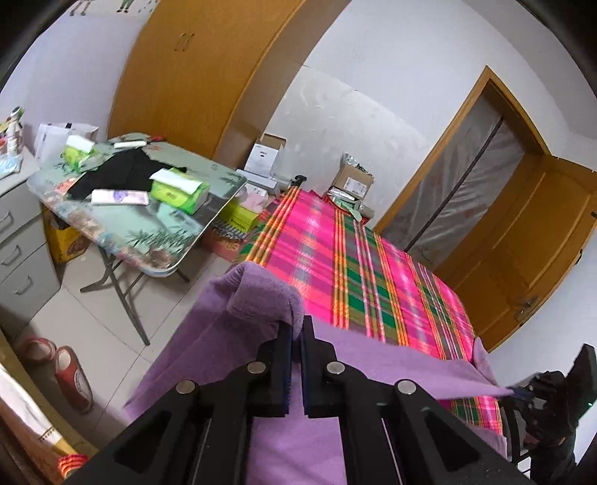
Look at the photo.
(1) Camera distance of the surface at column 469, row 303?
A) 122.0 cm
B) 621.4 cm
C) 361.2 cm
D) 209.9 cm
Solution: A
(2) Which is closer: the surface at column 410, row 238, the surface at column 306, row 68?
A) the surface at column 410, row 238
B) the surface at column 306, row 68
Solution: B
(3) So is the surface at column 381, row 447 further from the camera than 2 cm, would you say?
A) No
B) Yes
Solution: B
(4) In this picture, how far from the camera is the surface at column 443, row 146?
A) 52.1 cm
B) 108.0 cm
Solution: B
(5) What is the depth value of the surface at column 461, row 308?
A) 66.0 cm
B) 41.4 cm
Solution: A
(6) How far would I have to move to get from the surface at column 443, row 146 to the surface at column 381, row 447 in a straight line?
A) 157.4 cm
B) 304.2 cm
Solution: A
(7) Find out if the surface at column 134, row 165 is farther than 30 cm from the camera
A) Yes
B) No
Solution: A
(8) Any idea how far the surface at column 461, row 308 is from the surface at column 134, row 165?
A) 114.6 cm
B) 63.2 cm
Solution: A
